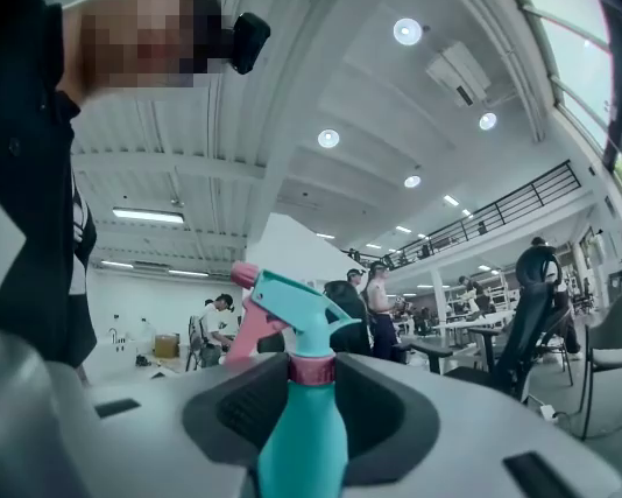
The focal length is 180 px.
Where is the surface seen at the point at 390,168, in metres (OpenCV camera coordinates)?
(2.007, -2.071, 4.111)

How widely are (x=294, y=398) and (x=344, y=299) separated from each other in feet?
3.333

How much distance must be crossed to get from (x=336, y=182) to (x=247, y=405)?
15.609ft

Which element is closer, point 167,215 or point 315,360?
point 315,360

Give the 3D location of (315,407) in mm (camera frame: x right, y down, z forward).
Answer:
(3, 97, 84)

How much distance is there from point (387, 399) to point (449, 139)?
204.24 inches

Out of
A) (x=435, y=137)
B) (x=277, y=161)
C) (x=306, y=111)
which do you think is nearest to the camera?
(x=306, y=111)

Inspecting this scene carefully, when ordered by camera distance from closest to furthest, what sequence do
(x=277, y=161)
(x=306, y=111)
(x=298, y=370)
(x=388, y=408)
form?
(x=388, y=408), (x=298, y=370), (x=306, y=111), (x=277, y=161)

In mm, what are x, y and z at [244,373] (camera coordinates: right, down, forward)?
(-32, 58, 67)

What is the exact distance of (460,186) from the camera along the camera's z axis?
3.933 meters

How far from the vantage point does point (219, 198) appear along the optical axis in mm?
2222

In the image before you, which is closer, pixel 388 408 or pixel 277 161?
pixel 388 408

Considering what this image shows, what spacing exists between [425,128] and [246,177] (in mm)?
3901

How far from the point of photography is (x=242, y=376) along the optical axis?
0.065m

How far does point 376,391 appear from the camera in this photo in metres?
0.061

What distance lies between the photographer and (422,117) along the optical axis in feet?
9.393

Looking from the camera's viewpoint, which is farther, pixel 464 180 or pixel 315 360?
pixel 464 180

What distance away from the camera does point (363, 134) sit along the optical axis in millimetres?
3382

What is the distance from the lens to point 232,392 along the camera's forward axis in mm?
53

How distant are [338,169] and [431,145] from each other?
7.647ft

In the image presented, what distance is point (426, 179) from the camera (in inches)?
168.26

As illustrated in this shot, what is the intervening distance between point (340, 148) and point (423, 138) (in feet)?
6.314

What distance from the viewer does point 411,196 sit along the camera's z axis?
15.606 ft
